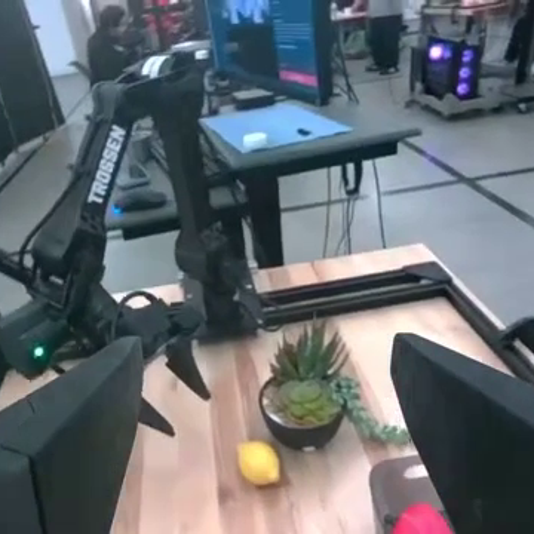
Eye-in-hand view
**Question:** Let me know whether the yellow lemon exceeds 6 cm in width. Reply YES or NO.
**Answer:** NO

